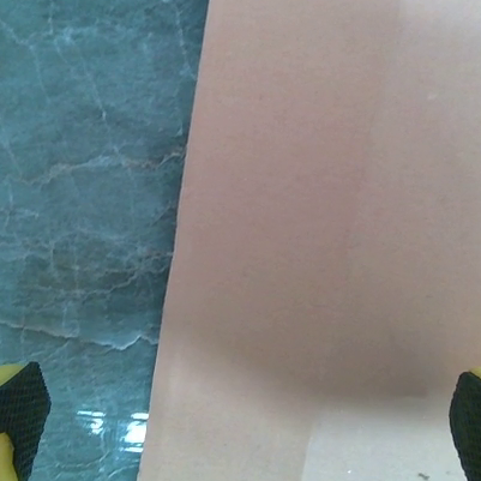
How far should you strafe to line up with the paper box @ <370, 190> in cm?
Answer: 2.5 centimetres to the right, more or less.
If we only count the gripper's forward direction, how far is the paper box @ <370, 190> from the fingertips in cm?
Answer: Something like 2.3 centimetres.
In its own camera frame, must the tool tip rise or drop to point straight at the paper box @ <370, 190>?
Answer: It's up.
